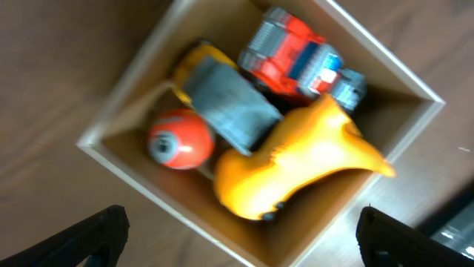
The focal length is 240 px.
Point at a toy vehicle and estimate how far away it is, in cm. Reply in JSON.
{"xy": [292, 62], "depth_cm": 18.5}
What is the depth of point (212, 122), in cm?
19.9
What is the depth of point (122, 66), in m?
0.258
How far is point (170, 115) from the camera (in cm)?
21.8
